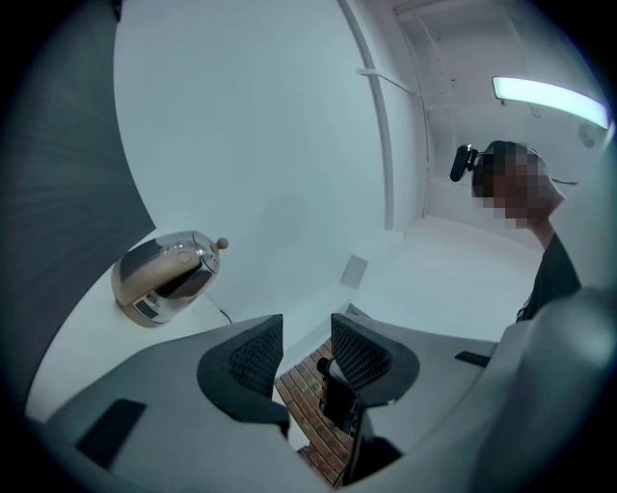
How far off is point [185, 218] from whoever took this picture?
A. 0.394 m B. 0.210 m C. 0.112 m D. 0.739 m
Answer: A. 0.394 m
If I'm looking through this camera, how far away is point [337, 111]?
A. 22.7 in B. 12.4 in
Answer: A. 22.7 in
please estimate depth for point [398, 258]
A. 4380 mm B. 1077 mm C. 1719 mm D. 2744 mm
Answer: B. 1077 mm
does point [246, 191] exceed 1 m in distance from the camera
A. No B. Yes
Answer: A. No
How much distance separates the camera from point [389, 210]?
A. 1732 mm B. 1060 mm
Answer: B. 1060 mm
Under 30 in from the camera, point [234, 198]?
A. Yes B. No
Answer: A. Yes
